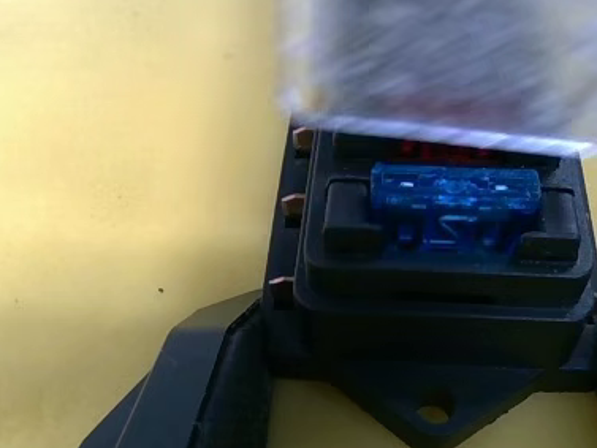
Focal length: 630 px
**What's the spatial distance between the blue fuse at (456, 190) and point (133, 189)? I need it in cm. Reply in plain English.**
A string stretched from the blue fuse at (456, 190) to point (133, 189) would measure 6.9 cm.

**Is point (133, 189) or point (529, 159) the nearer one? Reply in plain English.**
Comparing point (133, 189) with point (529, 159), the nearer to the camera is point (529, 159).

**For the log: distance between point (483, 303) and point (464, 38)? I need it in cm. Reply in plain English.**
A straight line from point (483, 303) to point (464, 38) would be 3.3 cm long.

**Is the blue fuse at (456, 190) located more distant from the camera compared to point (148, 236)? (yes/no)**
No

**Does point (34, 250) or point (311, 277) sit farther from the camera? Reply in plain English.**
Comparing point (311, 277) and point (34, 250), the more distant object is point (34, 250).

